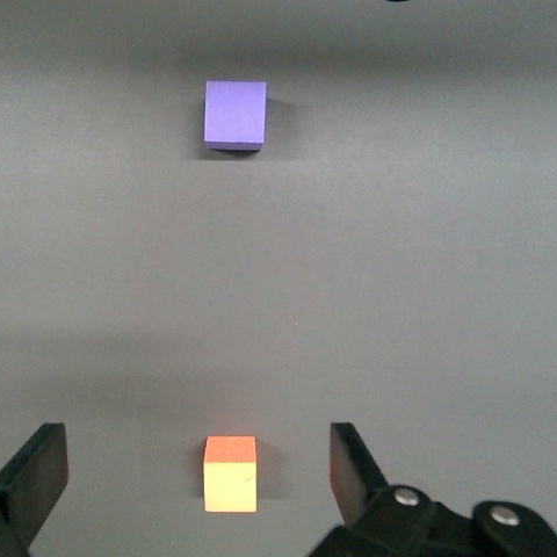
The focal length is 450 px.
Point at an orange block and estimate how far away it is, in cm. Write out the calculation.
Location: (230, 474)
Edges: (203, 474), (257, 474)
Size in pixels = 257 − 203 = 54 px
Actual size ≈ 6.1 cm
Depth = focal length × actual size / size in pixels = 450 × 6.1 / 54 = 50.8 cm
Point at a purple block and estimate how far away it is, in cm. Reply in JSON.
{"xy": [236, 114], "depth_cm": 45.4}
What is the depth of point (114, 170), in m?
0.525
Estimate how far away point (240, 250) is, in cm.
53.2
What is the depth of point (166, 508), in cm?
58.9
